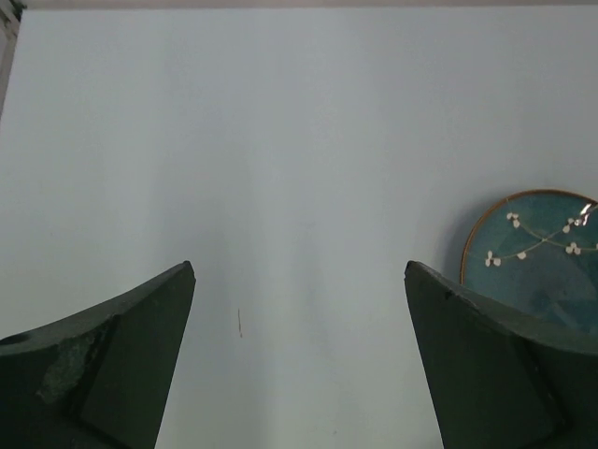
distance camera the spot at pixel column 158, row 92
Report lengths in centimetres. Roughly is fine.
42 centimetres.
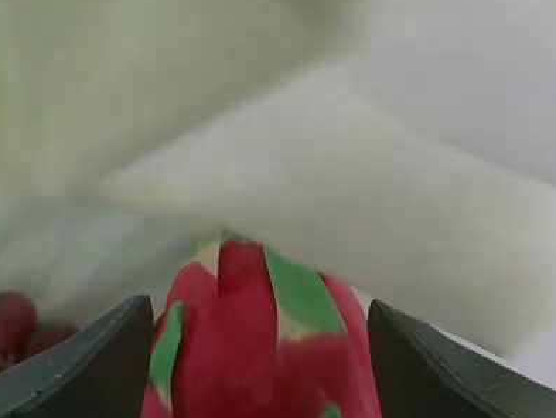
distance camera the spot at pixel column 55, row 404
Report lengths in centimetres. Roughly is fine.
8 centimetres.
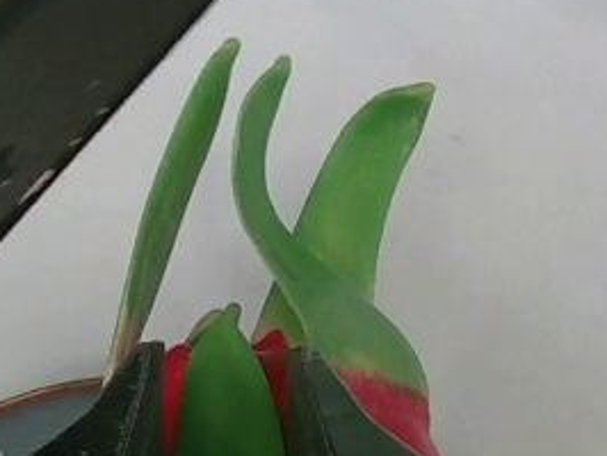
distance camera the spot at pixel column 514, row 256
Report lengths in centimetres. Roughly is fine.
33 centimetres.
